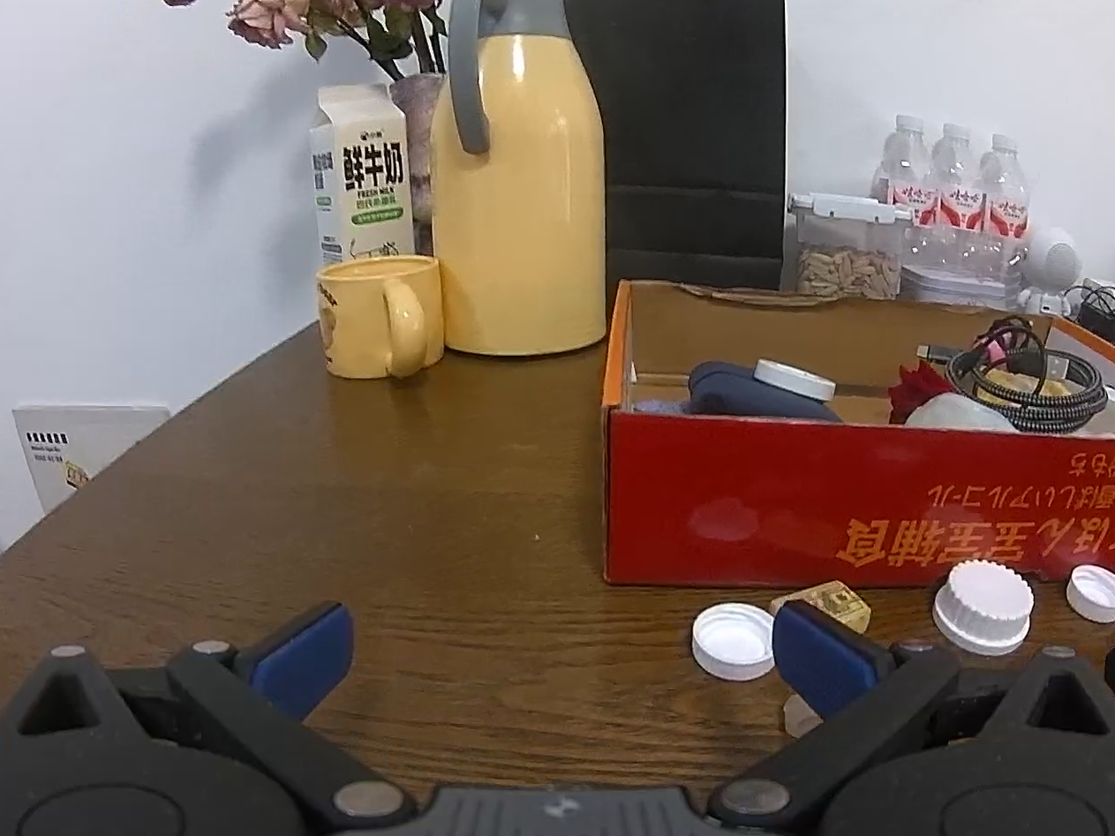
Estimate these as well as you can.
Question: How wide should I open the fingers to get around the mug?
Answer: Around 0.092 metres

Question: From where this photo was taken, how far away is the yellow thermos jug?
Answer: Around 0.434 metres

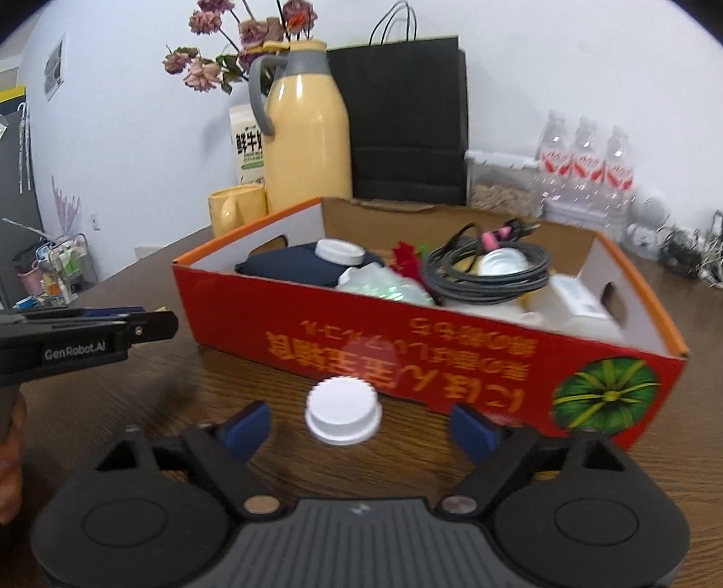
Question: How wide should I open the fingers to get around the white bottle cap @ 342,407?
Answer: Around 0.041 metres

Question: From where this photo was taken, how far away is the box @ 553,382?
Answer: Around 0.143 metres

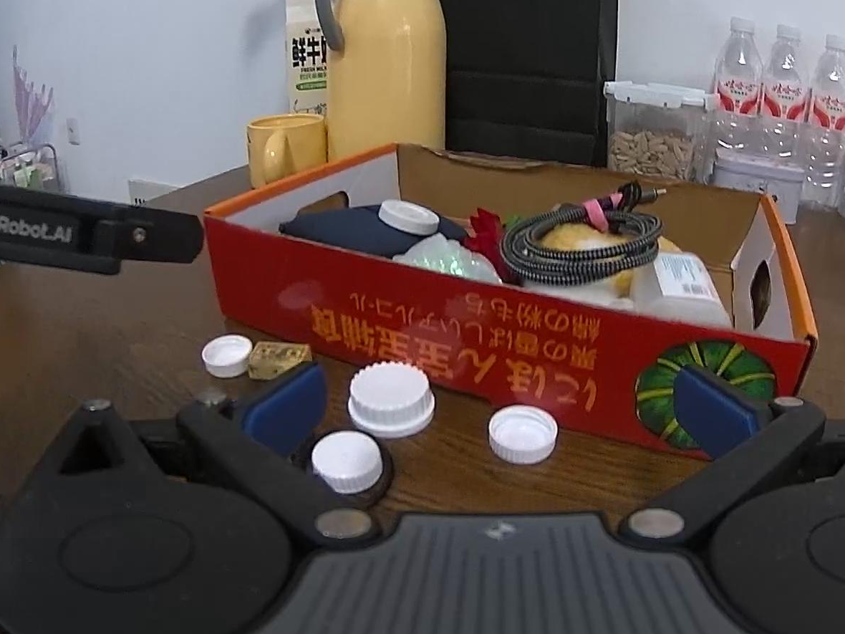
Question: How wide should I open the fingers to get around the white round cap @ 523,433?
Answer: Around 0.030 metres

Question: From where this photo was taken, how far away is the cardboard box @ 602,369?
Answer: Around 0.216 metres

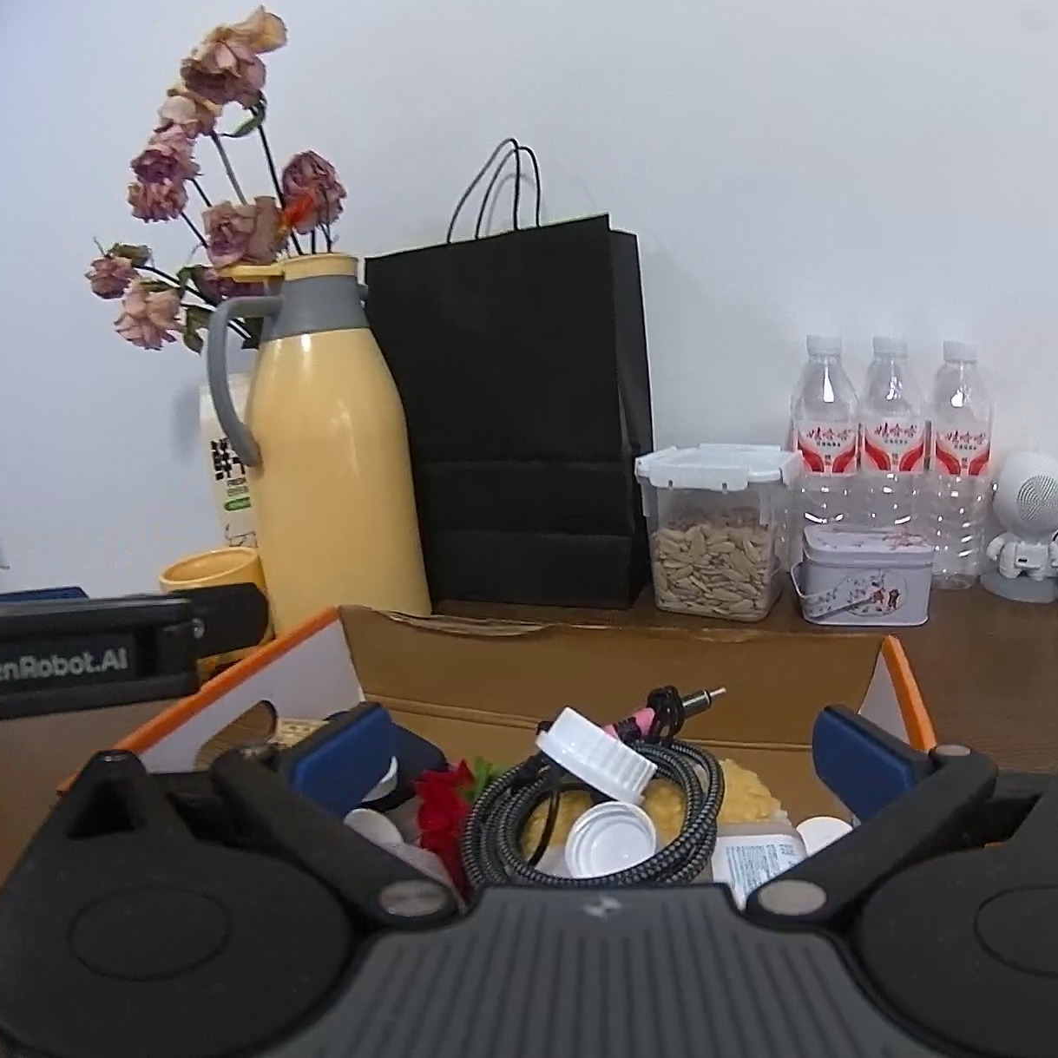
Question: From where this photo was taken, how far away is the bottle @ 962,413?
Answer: Around 0.496 metres

